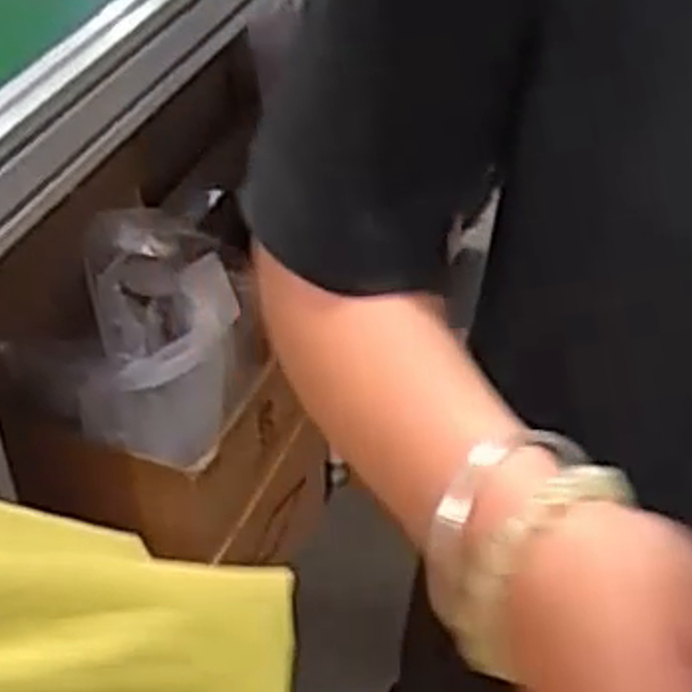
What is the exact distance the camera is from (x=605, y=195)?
40.1 cm

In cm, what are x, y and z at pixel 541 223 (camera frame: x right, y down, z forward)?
(6.9, -4.3, 41.3)

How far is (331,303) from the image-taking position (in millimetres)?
377

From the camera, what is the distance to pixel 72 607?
6.19 inches

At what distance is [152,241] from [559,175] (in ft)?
3.27

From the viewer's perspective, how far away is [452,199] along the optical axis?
0.41 m

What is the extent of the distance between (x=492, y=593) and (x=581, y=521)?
0.094ft

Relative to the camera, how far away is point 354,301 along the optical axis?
373 mm

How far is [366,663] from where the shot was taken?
4.587ft

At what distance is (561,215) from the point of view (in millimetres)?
410

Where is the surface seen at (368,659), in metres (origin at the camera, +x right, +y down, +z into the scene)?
(0.028, 0.378, 1.400)

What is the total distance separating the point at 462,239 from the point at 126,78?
2.034 feet

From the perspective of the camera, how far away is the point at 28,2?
133.6cm

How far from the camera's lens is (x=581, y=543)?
282 millimetres

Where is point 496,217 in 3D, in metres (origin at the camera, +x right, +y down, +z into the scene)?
(0.053, -0.045, 0.413)
